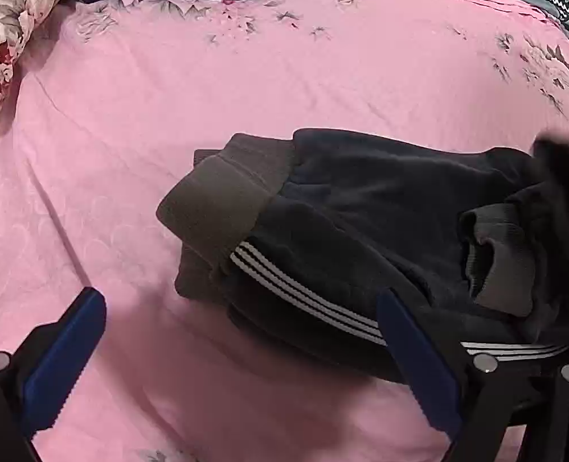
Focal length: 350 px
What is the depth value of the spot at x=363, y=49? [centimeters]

34.1 cm.

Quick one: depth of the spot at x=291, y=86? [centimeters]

30.1 cm.

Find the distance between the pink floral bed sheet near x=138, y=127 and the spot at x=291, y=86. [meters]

0.142 m.

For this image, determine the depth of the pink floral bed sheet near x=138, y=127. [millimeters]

260 mm.

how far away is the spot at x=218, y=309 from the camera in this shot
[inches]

8.1 in.

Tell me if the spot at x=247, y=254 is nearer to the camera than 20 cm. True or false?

True.

